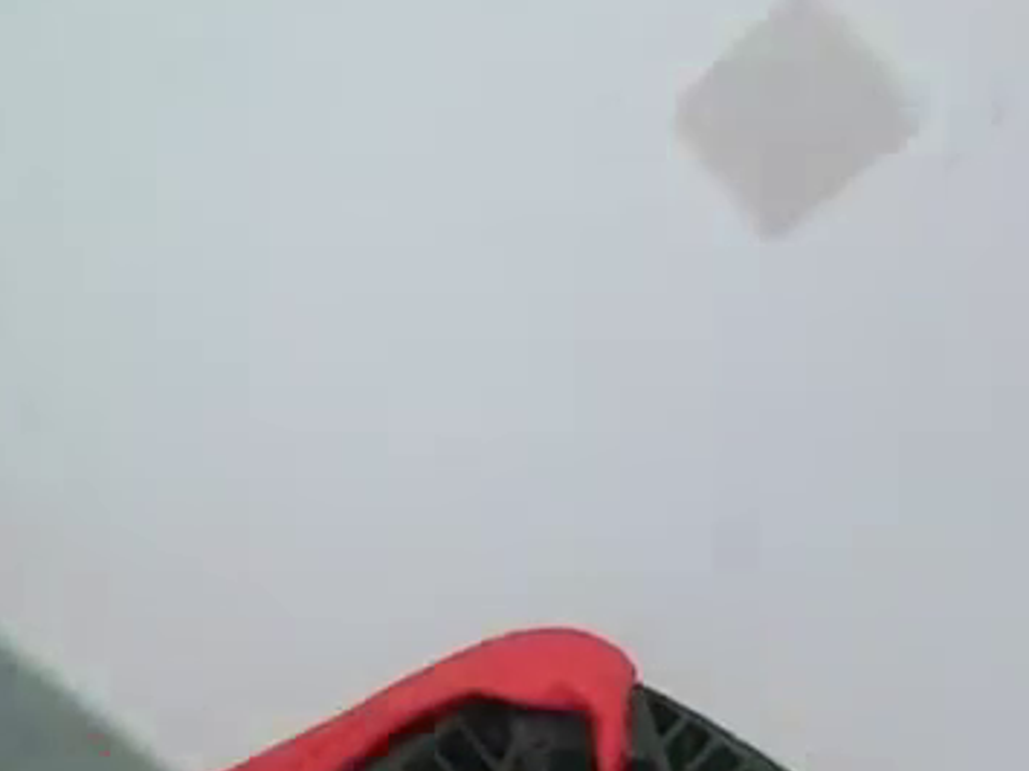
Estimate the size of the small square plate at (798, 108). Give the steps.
True size ≈ 6.3 cm
Edges: (717, 178), (868, 51)
Size in the image = √((868 − 717)² + (178 − 51)²) = 197 px
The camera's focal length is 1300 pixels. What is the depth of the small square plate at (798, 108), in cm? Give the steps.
Distance = focal length × true size / size in the image = 1300 × 6.3 / 197 = 41.6 cm
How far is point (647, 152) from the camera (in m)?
0.439
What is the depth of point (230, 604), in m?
0.517
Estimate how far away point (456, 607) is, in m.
0.511
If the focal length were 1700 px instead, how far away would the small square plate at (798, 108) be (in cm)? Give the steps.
Distance = focal length × true size / size in the image = 1700 × 6.3 / 197 = 54.4 cm
